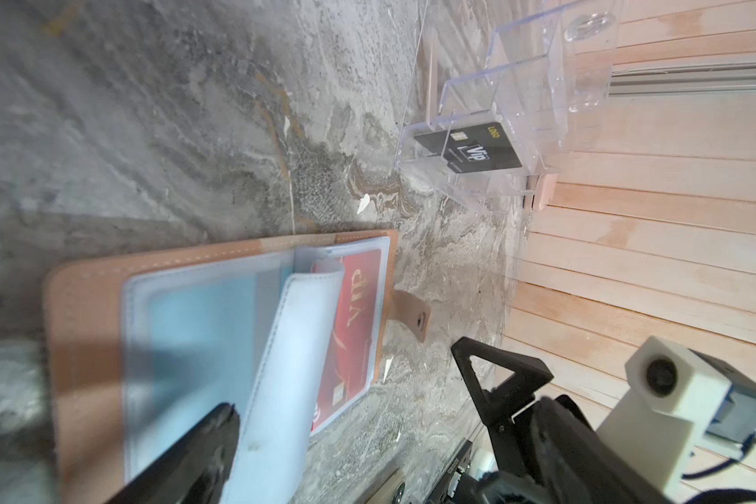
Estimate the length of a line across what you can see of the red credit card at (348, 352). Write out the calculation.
Real size ≈ 9.1 cm
Endpoints: (339, 409), (365, 251)
Apparent size = √((365 - 339)² + (409 - 251)²) = 160 px
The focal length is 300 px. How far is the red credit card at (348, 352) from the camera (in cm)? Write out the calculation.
Depth = focal length · real size / apparent size = 300 · 9.1 / 160 = 17.1 cm
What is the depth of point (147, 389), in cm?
9.5
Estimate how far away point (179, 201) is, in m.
0.095
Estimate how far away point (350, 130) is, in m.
0.150
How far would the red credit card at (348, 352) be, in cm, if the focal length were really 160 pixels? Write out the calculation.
Depth = focal length · real size / apparent size = 160 · 9.1 / 160 = 9.1 cm
